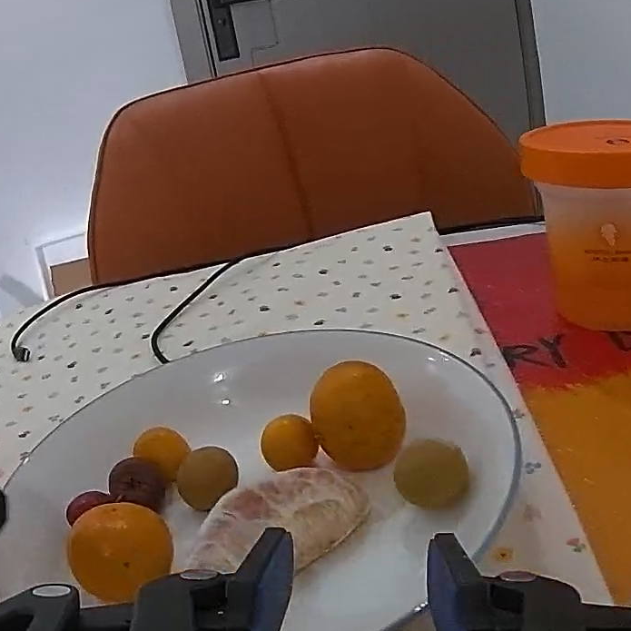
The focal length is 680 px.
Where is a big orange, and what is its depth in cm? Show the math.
Pixel: (355, 416)
Opposite edges: (335, 364), (380, 468)
Apparent size = sqrt((380 - 335)^2 + (468 - 364)^2) = 113 px
Physical size: about 4.6 cm
Depth = focal length * physical size / apparent size = 680 * 4.6 / 113 = 27.7 cm
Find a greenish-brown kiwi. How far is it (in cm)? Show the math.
Pixel: (432, 474)
Opposite edges: (393, 474), (469, 474)
Apparent size = 469 - 393 = 76 px
Physical size: about 2.9 cm
Depth = focal length * physical size / apparent size = 680 * 2.9 / 76 = 25.9 cm
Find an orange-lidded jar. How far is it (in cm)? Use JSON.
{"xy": [609, 220], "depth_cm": 33.6}
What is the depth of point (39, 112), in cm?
156.3
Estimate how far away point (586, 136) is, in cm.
34.5
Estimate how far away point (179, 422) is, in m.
0.320
